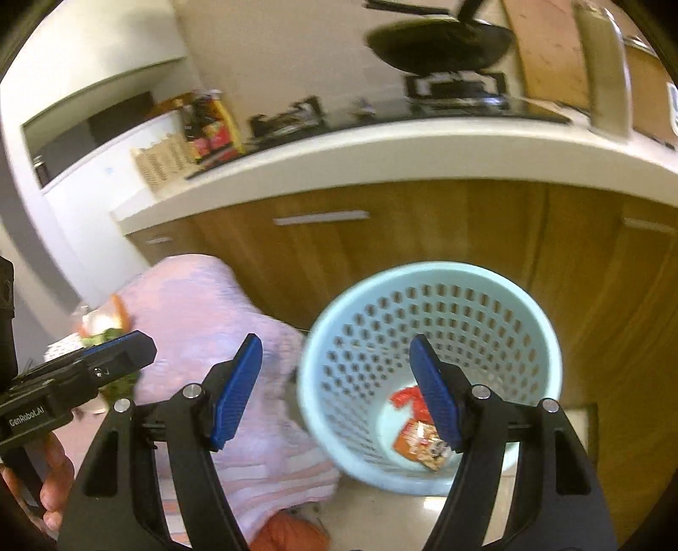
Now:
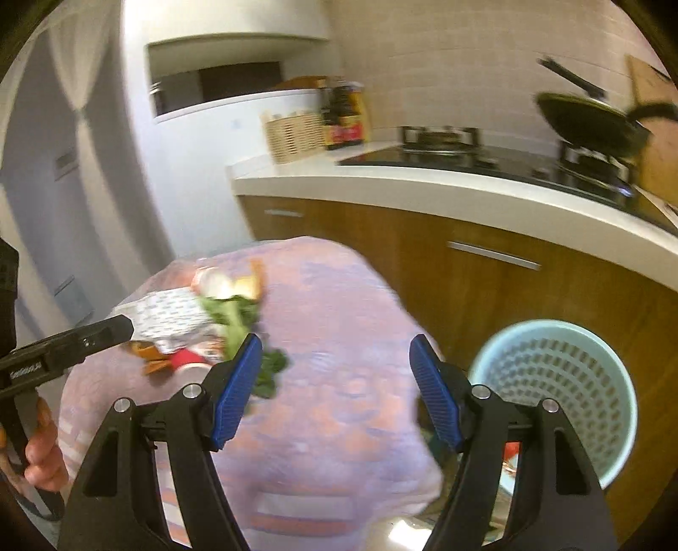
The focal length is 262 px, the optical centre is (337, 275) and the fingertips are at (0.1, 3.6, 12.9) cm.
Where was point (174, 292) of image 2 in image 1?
[66, 339]
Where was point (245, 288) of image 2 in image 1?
[115, 319]
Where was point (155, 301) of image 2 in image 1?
[54, 350]
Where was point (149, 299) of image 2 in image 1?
[51, 350]
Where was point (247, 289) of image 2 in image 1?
[116, 320]
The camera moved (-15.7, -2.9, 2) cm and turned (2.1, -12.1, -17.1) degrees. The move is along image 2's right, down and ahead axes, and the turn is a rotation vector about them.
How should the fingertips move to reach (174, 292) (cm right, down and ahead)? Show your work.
Match in image 1: (66, 339)
Lens distortion: too large to triangulate
Estimated depth ≈ 26.3 cm
Right of the camera ≈ -19.0 cm
Down from the camera ≈ 2.0 cm
From the fingertips = (right, down, depth) - fingertips = (-19.0, 2.0, 26.3) - (0.1, 3.6, 12.9) = (-19.1, -1.6, 13.4) cm
Would the fingertips close on that exact spot? no
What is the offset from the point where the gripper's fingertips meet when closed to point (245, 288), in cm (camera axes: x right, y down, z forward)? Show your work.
Match in image 1: (115, 319)
Lens distortion: too large to triangulate
Estimated depth ≈ 35.0 cm
Right of the camera ≈ -12.7 cm
Down from the camera ≈ 1.7 cm
From the fingertips = (right, down, depth) - fingertips = (-12.7, 1.7, 35.0) - (0.1, 3.6, 12.9) = (-12.8, -1.9, 22.1) cm
Would the fingertips close on that exact spot? no
